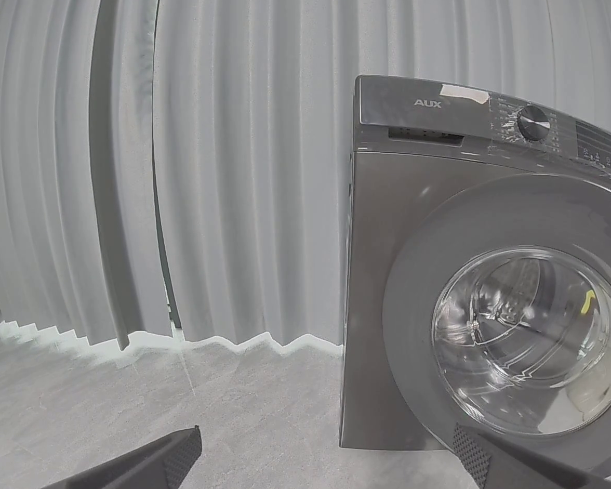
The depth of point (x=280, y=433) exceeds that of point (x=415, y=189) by 234 millimeters.
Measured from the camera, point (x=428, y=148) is 398 millimeters away.
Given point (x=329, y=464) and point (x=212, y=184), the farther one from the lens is point (x=212, y=184).
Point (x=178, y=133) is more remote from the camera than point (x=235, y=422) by 247 millimeters.
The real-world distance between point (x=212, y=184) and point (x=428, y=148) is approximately 781 millimeters.
